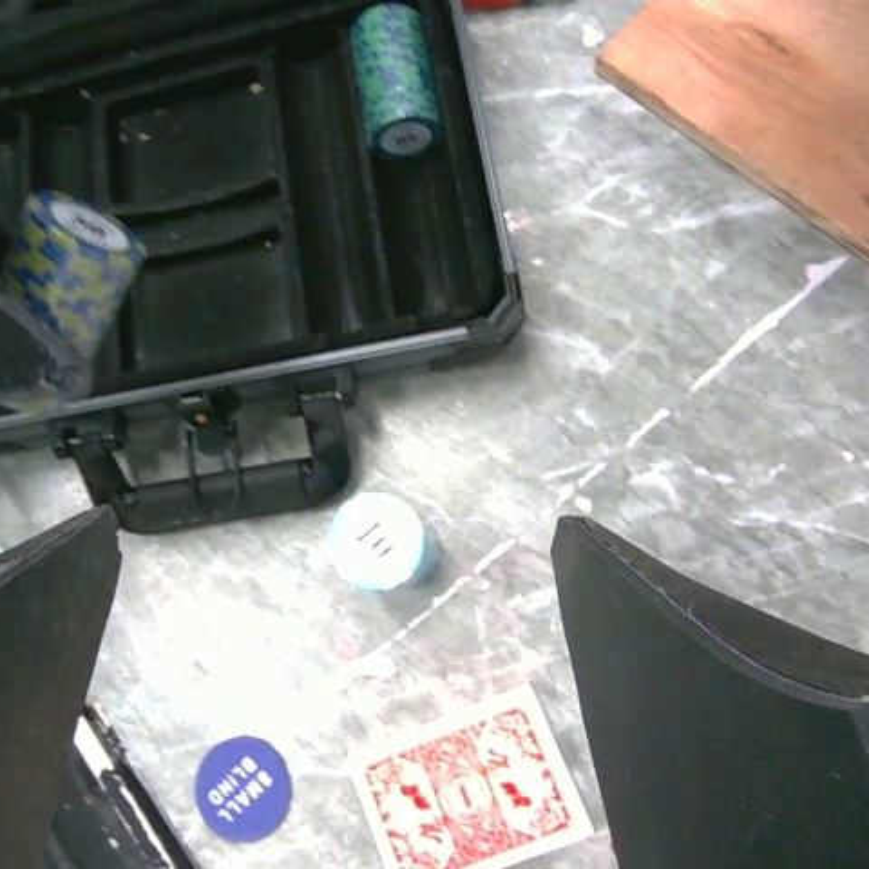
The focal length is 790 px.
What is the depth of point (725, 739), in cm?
7.8
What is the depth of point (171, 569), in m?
0.412
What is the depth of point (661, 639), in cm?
9.5
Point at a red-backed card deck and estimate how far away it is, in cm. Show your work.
Pixel: (467, 792)
Edges: (374, 833), (560, 759)
Size in pixels = √((560 − 374)² + (833 − 759)²) = 200 px
Actual size ≈ 8.9 cm
Depth = focal length × actual size ÷ size in pixels = 790 × 8.9 ÷ 200 = 35.2 cm
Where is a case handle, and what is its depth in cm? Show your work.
Pixel: (243, 493)
Edges: (203, 425), (221, 521)
Size in pixels = √((221 − 203)² + (521 − 425)²) = 98 px
Actual size ≈ 4.9 cm
Depth = focal length × actual size ÷ size in pixels = 790 × 4.9 ÷ 98 = 39.5 cm
